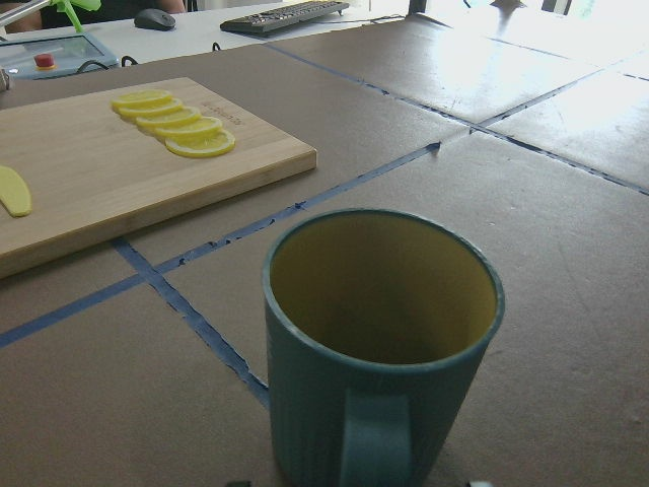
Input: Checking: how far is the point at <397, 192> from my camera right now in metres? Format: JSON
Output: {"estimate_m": 0.402}
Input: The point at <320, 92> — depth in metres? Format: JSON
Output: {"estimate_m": 0.589}
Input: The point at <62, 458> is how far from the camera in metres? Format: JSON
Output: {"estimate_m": 0.200}
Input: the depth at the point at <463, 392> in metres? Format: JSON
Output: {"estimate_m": 0.156}
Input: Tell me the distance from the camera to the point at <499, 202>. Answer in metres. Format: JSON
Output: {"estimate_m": 0.399}
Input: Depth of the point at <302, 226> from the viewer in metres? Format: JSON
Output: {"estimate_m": 0.181}
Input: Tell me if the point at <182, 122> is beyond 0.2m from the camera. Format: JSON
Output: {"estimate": true}
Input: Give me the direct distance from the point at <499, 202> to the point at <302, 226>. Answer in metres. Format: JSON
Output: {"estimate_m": 0.270}
